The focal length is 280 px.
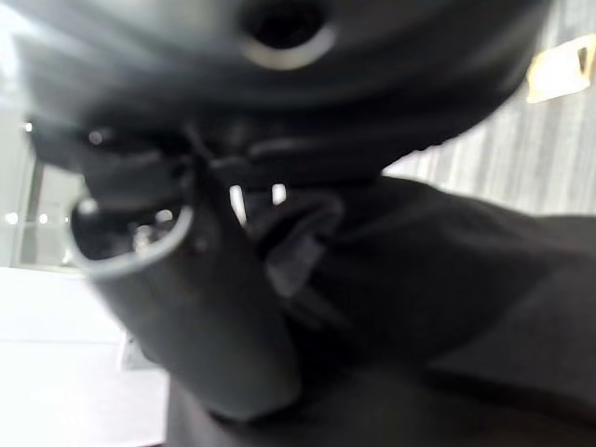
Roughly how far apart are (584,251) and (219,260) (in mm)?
126

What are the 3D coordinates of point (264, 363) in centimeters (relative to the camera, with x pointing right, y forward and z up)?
(-0.9, 7.6, -3.5)

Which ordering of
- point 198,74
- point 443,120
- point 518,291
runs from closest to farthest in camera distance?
point 198,74 → point 443,120 → point 518,291

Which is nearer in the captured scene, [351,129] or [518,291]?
[351,129]

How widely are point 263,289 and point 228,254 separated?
0.01m

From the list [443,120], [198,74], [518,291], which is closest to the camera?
[198,74]

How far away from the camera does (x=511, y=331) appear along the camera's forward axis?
9.1 cm

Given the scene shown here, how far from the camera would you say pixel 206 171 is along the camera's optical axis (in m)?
0.06

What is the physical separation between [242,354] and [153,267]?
3.3cm

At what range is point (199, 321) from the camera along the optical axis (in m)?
0.07

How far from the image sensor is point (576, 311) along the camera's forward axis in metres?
0.09

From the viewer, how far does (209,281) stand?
0.06 meters

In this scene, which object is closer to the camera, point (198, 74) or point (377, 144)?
point (198, 74)

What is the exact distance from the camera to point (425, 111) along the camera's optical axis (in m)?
0.07

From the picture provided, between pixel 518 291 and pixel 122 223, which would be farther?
pixel 518 291

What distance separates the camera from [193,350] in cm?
6.9

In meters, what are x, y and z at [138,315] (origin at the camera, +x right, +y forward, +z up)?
(-0.035, 0.063, -0.018)

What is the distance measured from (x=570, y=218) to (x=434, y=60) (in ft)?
0.37

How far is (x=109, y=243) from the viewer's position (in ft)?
0.21

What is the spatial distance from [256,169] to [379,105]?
33 millimetres

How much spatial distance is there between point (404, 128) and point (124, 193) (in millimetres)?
66

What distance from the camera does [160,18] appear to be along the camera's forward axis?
0.04m

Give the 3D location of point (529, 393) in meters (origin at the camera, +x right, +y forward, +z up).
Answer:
(0.069, 0.083, -0.048)
